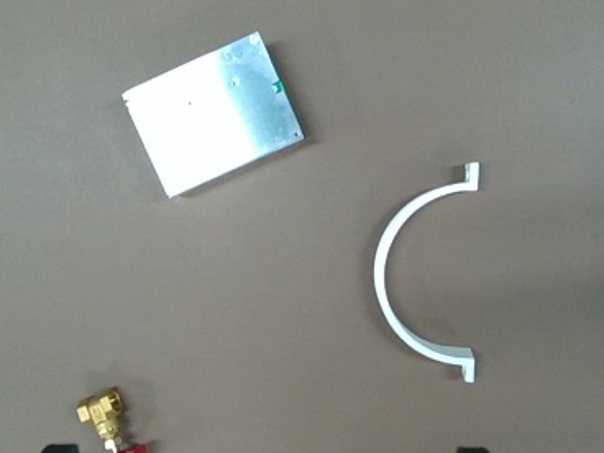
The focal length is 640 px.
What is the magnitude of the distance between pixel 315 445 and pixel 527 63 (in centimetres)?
40.9

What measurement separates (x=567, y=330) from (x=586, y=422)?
0.093m

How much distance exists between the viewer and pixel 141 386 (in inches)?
24.15

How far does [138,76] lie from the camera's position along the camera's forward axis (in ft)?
1.930

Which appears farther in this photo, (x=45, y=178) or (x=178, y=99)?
(x=45, y=178)

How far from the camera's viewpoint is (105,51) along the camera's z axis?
0.587 m

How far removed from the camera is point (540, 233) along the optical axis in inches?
23.07

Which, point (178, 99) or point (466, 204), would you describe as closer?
point (178, 99)

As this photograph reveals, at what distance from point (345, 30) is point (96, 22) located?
0.228m

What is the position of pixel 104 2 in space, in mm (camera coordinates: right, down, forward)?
(-180, -204, 583)

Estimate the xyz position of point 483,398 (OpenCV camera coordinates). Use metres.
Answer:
(0.173, 0.164, 0.601)

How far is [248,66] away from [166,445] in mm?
369

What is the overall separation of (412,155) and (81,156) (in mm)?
308

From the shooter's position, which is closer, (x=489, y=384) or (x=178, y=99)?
(x=178, y=99)

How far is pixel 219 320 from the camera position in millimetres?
605

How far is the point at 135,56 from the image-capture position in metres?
0.587

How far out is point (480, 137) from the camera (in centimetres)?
58.1

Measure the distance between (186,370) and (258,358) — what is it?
0.233ft

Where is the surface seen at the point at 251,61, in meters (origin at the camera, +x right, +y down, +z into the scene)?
(-0.042, -0.140, 0.545)

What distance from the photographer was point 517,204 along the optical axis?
1.918 ft

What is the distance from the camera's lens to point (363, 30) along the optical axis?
0.577 meters
